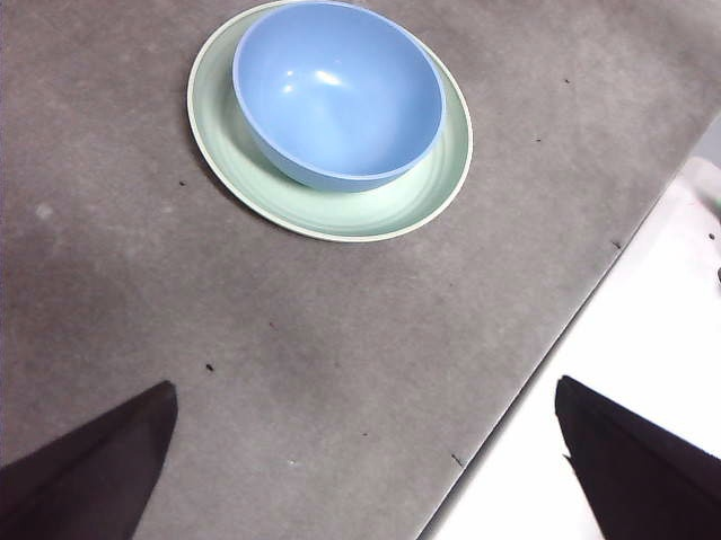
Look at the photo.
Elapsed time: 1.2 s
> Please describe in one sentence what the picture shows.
The picture shows a blue bowl resting on a pale green plate on a grey-brown surface, with two dark gripper fingers at the lower edges and a white area to the right.
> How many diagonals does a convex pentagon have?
A convex pentagon has five diagonals.
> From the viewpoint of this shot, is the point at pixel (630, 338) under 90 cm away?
yes
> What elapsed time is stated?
1.2 seconds
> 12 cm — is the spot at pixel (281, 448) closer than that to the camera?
no
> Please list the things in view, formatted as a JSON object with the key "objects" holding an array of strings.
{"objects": ["blue bowl", "pale green plate", "grey-brown surface", "white surface", "dark gripper fingers"]}
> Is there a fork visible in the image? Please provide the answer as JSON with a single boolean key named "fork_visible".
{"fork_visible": false}
